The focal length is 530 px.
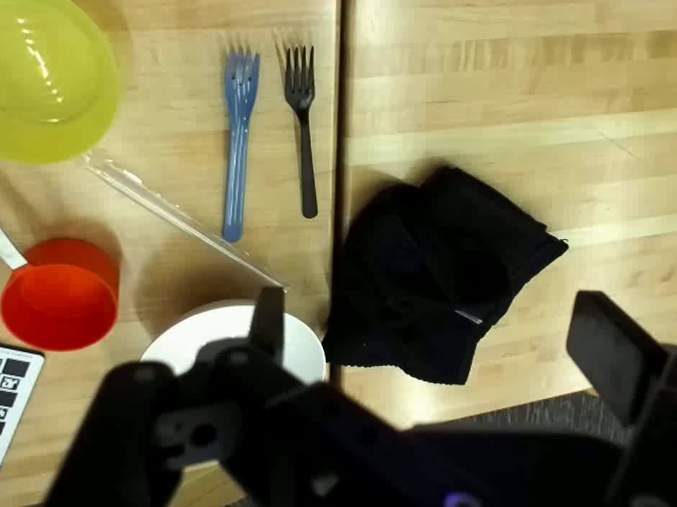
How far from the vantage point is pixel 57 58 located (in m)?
0.378

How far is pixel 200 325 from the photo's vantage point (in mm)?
460

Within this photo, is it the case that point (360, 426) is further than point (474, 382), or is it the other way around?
point (474, 382)

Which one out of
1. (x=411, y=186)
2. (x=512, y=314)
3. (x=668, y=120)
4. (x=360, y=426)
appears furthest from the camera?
(x=512, y=314)

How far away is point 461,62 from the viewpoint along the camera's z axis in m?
0.467

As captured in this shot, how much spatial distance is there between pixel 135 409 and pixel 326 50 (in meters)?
0.388

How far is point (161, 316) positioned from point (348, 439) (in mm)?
469

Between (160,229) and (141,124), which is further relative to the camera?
(160,229)

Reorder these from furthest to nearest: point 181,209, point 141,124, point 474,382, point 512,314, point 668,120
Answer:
1. point 474,382
2. point 512,314
3. point 668,120
4. point 181,209
5. point 141,124

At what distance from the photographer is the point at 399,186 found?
505mm

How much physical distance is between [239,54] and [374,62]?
113 millimetres

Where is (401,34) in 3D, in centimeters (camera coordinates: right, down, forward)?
(5.3, -18.2, 44.0)

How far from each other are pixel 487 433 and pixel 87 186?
0.420 meters

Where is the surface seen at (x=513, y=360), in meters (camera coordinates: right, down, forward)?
(0.233, 0.142, 0.701)

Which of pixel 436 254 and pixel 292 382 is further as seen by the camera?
pixel 436 254

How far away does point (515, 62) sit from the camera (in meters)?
0.481

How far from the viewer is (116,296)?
1.473 feet

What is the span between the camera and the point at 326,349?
1.826 ft

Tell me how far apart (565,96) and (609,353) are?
0.440 metres

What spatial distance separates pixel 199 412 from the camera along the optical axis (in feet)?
0.361

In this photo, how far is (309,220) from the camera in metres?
0.506

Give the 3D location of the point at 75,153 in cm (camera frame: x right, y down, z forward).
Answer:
(-19.2, -7.3, 38.4)

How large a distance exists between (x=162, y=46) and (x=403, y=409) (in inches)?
20.29
